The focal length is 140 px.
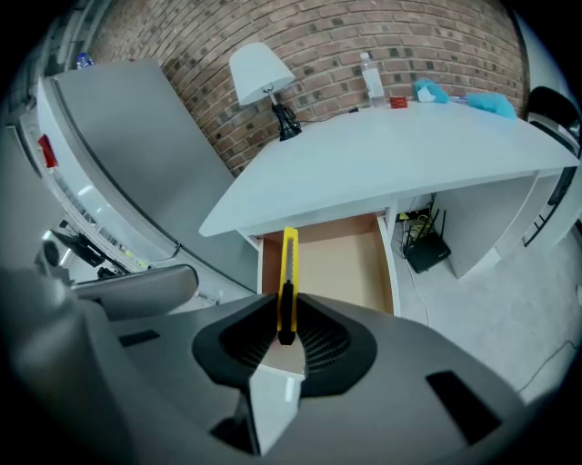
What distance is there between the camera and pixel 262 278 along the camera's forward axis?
32.3 cm

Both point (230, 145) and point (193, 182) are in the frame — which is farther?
point (230, 145)

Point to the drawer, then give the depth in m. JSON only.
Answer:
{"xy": [342, 264], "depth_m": 0.341}

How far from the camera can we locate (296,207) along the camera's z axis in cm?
16.1

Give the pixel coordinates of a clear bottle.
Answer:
(369, 80)

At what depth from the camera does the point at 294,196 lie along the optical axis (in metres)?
0.18

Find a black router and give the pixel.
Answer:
[426, 251]

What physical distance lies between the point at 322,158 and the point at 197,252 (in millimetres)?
527

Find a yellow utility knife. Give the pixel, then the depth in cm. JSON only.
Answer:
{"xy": [287, 272], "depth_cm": 12.9}

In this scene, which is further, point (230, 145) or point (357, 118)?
point (230, 145)

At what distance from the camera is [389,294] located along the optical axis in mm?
213

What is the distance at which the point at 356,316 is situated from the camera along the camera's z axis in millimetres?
61

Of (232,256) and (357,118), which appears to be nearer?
(357,118)

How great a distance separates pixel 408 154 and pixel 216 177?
28.47 inches

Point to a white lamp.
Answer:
(256, 73)

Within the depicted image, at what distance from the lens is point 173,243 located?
1.279ft

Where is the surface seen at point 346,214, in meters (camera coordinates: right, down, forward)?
(0.102, -0.026, 0.231)

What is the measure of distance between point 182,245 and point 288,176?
45.2cm

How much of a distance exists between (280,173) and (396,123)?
0.958 ft

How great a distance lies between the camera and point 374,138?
20.4 centimetres

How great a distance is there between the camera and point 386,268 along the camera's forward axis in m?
0.23

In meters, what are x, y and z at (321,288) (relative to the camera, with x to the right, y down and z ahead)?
(0.086, 0.156, 0.345)
